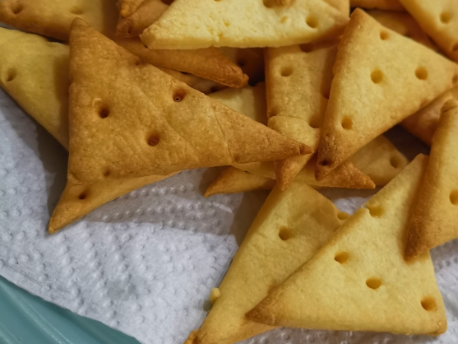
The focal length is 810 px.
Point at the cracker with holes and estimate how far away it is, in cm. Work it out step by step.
Location: (150, 119)
Edge pixels: (70, 93), (307, 152)
Apparent span = √((307 − 70)² + (152 − 93)²) = 244 px
Physical span ≈ 6.1 cm
Depth = focal length × physical span ÷ apparent span = 810 × 6.1 ÷ 244 = 20.2 cm
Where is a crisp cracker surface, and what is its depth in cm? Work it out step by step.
Location: (239, 11)
Edge pixels: (147, 29), (346, 17)
Apparent span = √((346 − 147)² + (29 − 17)²) = 199 px
Physical span ≈ 5.5 cm
Depth = focal length × physical span ÷ apparent span = 810 × 5.5 ÷ 199 = 22.4 cm
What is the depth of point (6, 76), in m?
0.210
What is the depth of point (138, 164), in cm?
20.0
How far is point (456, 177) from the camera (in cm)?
22.0
